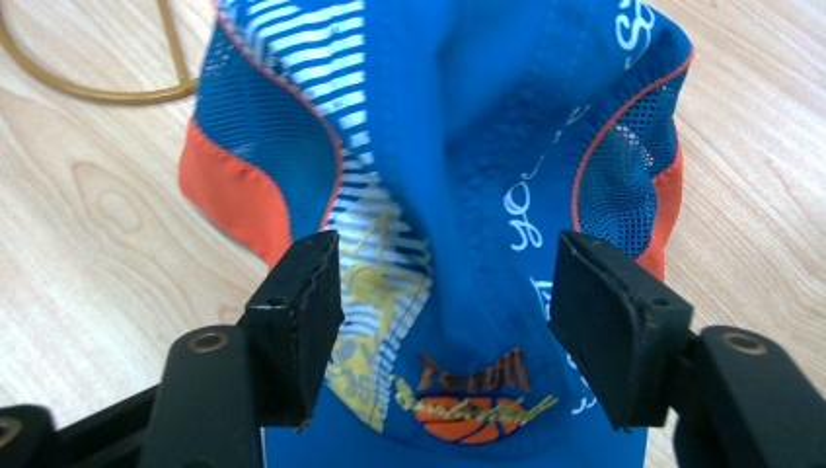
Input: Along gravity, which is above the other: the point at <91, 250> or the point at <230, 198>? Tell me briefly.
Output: The one that's higher is the point at <230, 198>.
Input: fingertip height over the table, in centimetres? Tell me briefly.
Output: To bring its tips level with the table, the hand must descend 7.3 cm.
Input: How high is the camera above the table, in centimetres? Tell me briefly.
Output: The lens's height over the table is 18.4 cm.
